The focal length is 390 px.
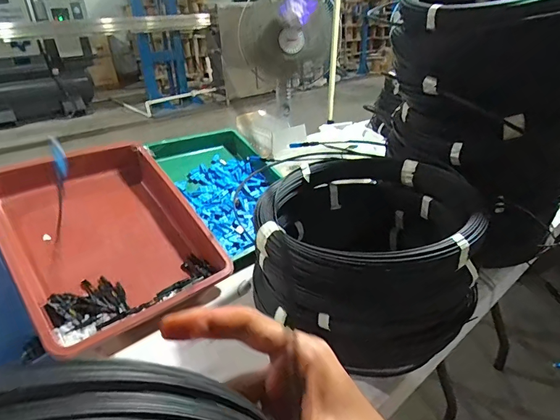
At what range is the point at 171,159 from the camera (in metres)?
0.840

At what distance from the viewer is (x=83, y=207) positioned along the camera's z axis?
2.242 ft

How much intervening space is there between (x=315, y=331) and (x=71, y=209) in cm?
47.4

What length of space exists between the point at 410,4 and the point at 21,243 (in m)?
0.683

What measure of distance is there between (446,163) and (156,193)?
499mm

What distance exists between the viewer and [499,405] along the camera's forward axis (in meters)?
1.214

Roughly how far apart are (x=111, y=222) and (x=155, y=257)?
0.359 feet

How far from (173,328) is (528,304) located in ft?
5.030

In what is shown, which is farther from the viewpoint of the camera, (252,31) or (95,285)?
(252,31)

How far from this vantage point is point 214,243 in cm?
63.4

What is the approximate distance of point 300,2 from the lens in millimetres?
1418

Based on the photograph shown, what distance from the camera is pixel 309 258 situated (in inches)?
16.31

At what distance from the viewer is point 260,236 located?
1.520 ft

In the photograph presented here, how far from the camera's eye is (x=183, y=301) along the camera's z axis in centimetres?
58.0

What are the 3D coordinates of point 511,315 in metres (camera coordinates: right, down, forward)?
(0.875, 0.400, 1.447)

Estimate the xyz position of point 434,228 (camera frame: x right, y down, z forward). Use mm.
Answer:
(233, 28, 580)

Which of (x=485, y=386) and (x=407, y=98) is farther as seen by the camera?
(x=485, y=386)

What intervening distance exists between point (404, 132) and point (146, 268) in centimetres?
48.8

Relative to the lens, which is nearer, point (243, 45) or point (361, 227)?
point (361, 227)

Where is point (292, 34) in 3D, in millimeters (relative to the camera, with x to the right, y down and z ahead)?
(49, -682, 1512)

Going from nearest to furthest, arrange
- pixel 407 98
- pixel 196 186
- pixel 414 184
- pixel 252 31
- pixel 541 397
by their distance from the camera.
1. pixel 414 184
2. pixel 407 98
3. pixel 196 186
4. pixel 541 397
5. pixel 252 31

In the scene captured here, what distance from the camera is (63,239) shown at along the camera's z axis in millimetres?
630

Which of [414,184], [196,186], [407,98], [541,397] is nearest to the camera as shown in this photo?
[414,184]
